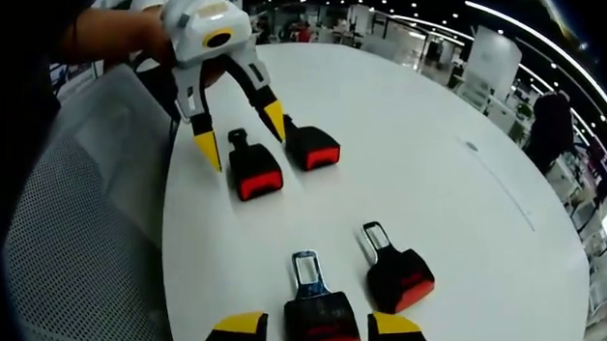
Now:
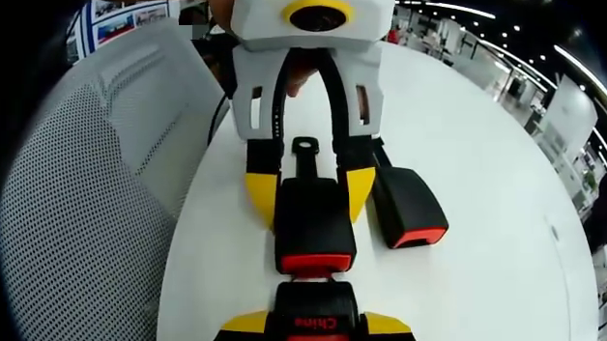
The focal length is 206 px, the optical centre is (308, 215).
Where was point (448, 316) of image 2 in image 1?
[366, 202]
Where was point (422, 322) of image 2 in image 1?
[344, 207]
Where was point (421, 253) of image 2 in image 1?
[330, 170]
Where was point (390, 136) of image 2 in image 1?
[297, 113]
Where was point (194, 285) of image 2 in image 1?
[183, 228]
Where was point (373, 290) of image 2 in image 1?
[300, 195]
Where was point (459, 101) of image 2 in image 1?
[362, 75]
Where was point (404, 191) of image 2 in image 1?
[304, 135]
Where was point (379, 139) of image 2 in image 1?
[287, 116]
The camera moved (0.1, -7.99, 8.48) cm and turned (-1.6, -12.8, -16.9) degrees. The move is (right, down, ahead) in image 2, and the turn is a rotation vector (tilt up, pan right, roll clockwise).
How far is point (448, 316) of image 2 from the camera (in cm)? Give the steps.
Same point in image 1: (366, 202)
Lens distortion: too large to triangulate
Depth ≈ 13.0 cm
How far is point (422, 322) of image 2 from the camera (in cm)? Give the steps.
Same point in image 1: (344, 207)
Lens distortion: too large to triangulate
Depth ≈ 12.9 cm
